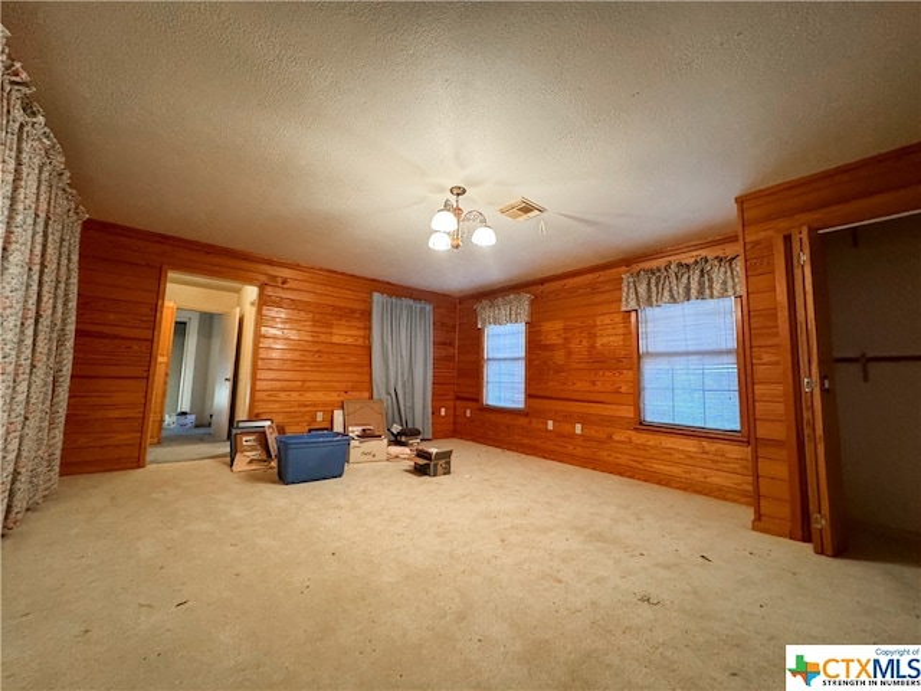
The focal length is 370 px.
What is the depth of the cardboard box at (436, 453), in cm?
362.3
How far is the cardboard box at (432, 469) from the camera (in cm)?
359.8
